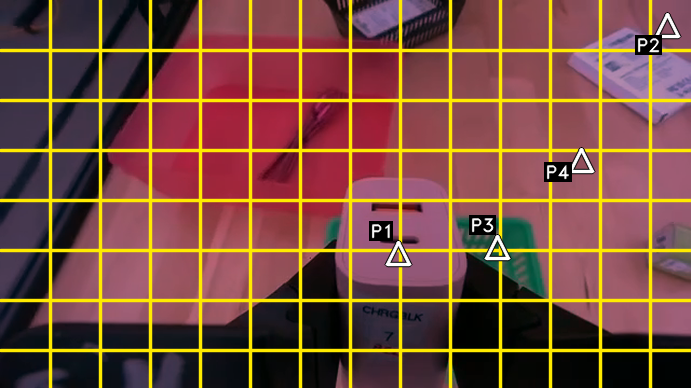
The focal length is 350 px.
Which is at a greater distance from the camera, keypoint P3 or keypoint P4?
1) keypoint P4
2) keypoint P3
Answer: 1) keypoint P4
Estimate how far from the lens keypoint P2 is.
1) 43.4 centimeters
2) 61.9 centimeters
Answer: 1) 43.4 centimeters
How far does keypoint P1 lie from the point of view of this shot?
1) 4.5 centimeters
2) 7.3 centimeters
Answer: 2) 7.3 centimeters
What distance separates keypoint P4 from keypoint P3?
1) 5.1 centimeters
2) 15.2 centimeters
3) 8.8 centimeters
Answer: 2) 15.2 centimeters
